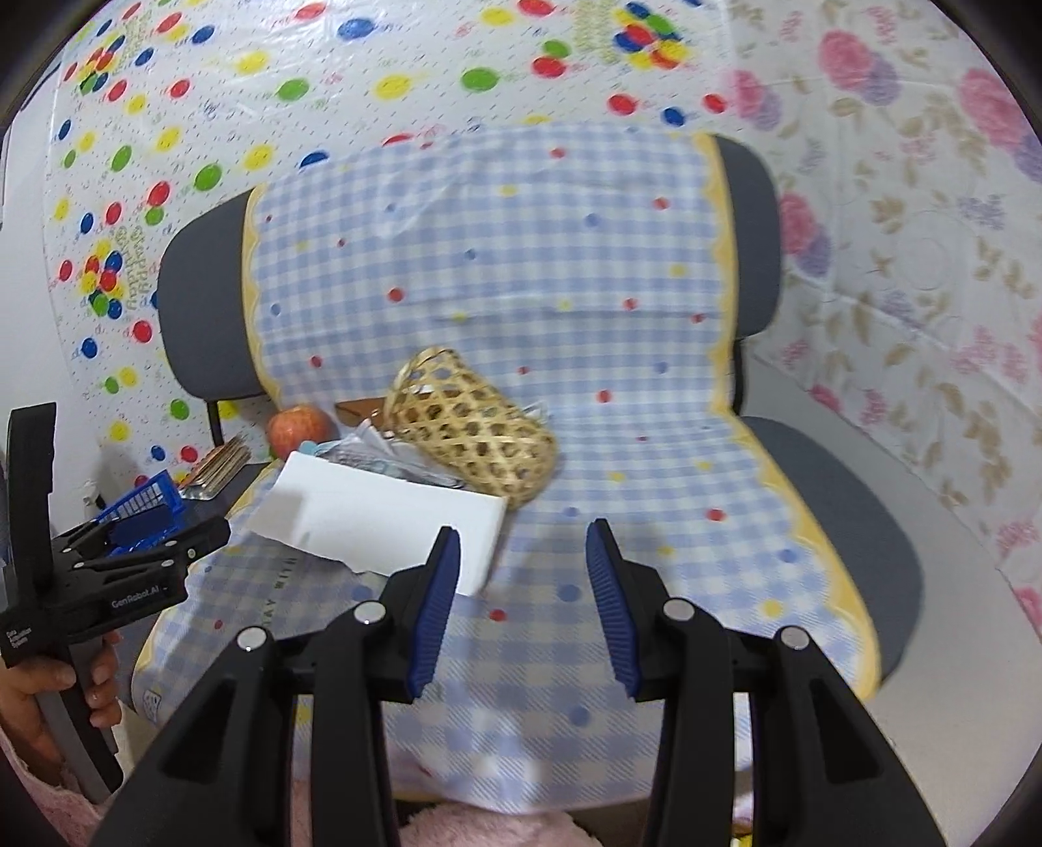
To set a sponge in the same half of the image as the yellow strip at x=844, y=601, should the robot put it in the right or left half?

Right

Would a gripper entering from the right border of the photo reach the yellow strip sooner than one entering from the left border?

Yes

